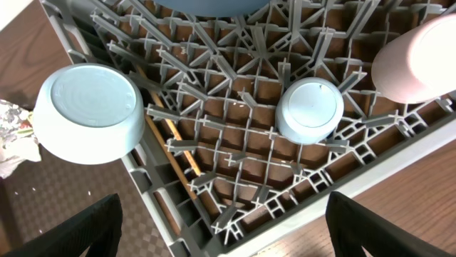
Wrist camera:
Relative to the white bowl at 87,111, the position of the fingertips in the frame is lower.
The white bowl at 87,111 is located 20.4 cm from the end effector's fingertips.
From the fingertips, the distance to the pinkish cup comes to 19.6 cm.
